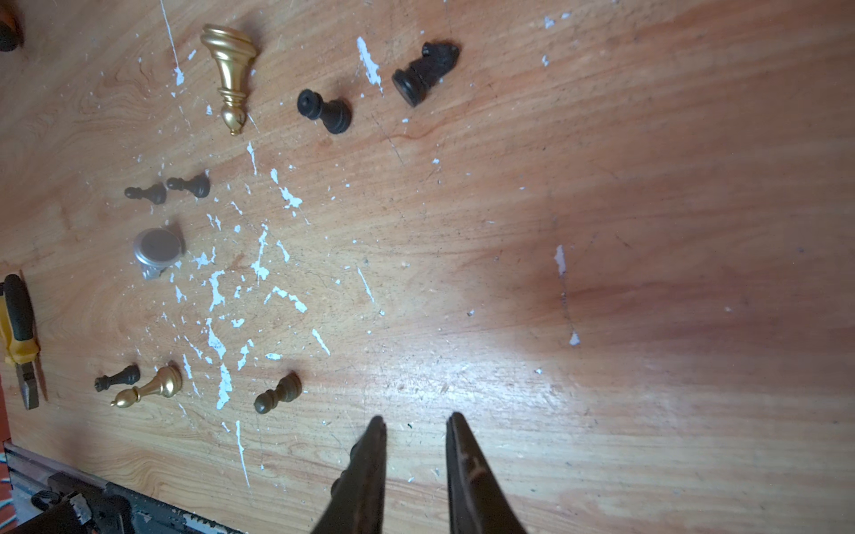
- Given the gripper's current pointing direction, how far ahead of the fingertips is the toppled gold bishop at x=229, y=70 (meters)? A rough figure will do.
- approximately 0.15 m
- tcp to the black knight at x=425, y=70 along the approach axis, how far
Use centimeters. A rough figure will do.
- approximately 10 cm
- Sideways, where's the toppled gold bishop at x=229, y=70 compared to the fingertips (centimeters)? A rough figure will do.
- left 12 cm
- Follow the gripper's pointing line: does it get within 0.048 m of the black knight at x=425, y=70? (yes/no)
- no
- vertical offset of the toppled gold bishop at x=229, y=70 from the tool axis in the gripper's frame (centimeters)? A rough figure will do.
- up 10 cm
